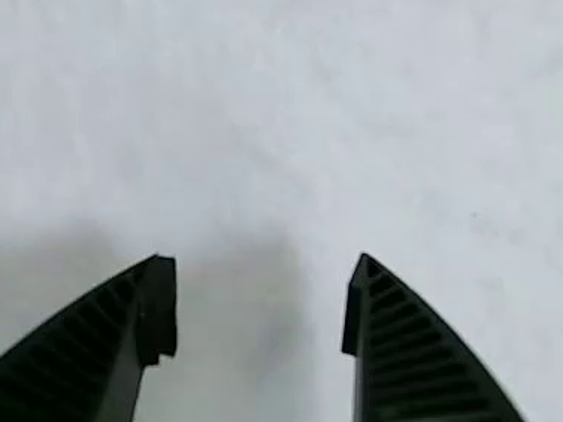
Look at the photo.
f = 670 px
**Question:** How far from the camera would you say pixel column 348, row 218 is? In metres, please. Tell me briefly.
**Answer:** From where the picture was taken, pixel column 348, row 218 is about 0.142 m away.

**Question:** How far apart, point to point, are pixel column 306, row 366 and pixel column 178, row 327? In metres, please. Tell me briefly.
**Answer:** The straight-line distance between pixel column 306, row 366 and pixel column 178, row 327 is 0.027 m.

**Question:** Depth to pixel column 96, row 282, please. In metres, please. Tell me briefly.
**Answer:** In camera coordinates, pixel column 96, row 282 has a depth of 0.138 m.

